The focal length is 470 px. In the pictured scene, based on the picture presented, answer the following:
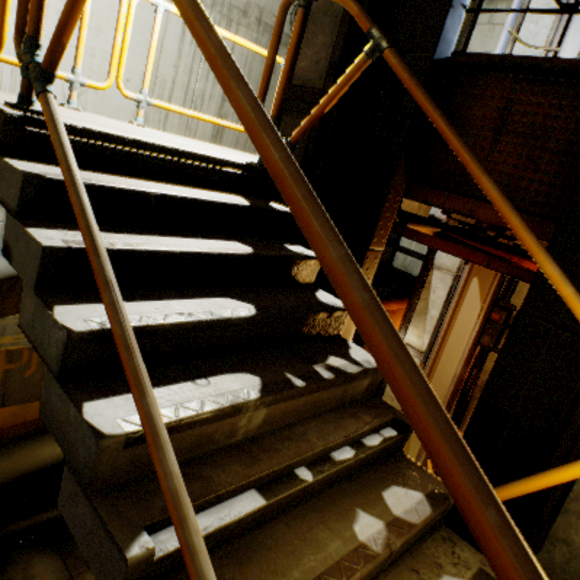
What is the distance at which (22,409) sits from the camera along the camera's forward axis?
10.0m

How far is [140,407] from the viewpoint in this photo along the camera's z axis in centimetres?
173

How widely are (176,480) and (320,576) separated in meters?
0.84

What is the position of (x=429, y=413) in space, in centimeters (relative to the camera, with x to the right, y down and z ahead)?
(28, 25, 98)

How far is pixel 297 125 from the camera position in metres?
4.01

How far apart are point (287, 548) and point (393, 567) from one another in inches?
29.1

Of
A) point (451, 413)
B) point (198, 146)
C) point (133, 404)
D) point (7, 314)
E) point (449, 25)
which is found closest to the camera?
point (133, 404)

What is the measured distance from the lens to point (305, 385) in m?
2.54

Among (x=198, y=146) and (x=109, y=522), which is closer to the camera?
(x=109, y=522)

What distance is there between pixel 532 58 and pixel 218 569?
387 centimetres

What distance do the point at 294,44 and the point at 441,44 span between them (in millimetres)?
1119

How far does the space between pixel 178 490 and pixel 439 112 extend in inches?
94.8

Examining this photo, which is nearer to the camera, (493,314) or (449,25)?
(449,25)

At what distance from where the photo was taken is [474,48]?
31.1 feet

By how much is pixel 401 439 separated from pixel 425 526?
52 cm

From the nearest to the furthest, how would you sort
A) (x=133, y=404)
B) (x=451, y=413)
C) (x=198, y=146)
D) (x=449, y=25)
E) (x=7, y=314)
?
1. (x=133, y=404)
2. (x=449, y=25)
3. (x=198, y=146)
4. (x=7, y=314)
5. (x=451, y=413)

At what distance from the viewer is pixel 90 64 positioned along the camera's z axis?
323 inches

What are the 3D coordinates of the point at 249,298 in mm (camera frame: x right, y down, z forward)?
(-257, 48, 2863)

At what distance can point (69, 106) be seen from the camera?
181 inches

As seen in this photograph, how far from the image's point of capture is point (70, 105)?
4.62m

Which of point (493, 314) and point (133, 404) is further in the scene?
point (493, 314)

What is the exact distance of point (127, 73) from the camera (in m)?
8.73

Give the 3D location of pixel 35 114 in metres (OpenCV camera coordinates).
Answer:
(-1.45, -1.01, 2.56)
